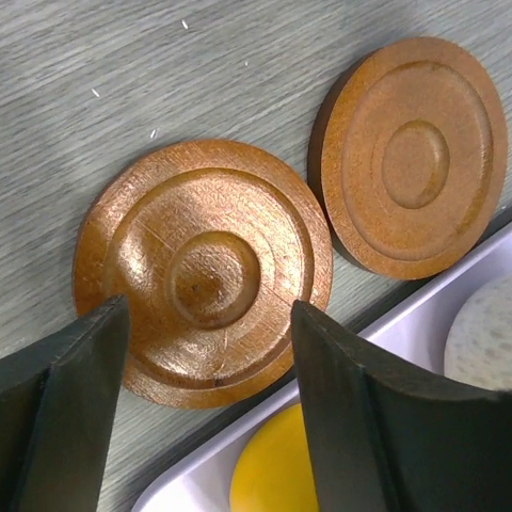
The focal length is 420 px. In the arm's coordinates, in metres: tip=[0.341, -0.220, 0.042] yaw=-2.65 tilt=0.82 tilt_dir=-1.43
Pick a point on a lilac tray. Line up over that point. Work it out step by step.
Lilac tray: pixel (412, 331)
Going straight down, the gripper lands at: (192, 294)
Offset right in the picture ≈ 0.124 m
Offset up in the picture ≈ -0.030 m
Picture right, in the arm's axes = (cos(yaw), sin(yaw)) = (cos(-2.65), sin(-2.65)) = (-0.882, -0.472)
Picture up, in the arm's axes = (-sin(yaw), cos(yaw)) = (0.472, -0.882)
Move = offset right · picture right + offset up · picture up = 0.124 · (-0.882, -0.472) + (-0.030) · (0.472, -0.882) = (-0.124, -0.032) m
Goal = tip + move = (0.341, -0.220) + (-0.124, -0.032) = (0.217, -0.252) m
Length of the move = √((-0.124)² + (-0.032)²) = 0.128 m
Lined up before moving (within 0.02 m)? 0.128 ≥ 0.02, so no
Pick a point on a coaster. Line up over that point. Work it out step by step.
Coaster: pixel (210, 235)
Going straight down, the gripper lands at: (192, 294)
Offset right in the picture ≈ 0.007 m
Offset up in the picture ≈ 0.024 m
Picture right, in the arm's axes = (cos(yaw), sin(yaw)) = (cos(-2.65), sin(-2.65)) = (-0.882, -0.472)
Picture up, in the arm's axes = (-sin(yaw), cos(yaw)) = (0.472, -0.882)
Move = offset right · picture right + offset up · picture up = 0.007 · (-0.882, -0.472) + 0.024 · (0.472, -0.882) = (0.005, -0.024) m
Goal = tip + move = (0.341, -0.220) + (0.005, -0.024) = (0.346, -0.244) m
Length of the move = √(0.005² + (-0.024)²) = 0.025 m
Lined up before moving (within 0.02 m)? 0.025 ≥ 0.02, so no
